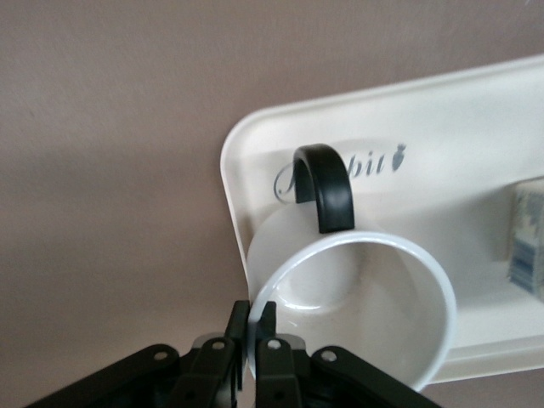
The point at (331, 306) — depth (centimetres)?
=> 22.4 centimetres
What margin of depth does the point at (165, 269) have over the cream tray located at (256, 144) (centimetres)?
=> 3.4 centimetres
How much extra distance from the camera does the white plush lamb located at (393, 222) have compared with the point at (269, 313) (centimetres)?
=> no white plush lamb visible
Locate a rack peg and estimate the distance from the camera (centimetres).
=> not in frame
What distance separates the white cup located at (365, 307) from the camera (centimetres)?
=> 20.7 centimetres
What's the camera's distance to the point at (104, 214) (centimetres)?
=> 22.4 centimetres
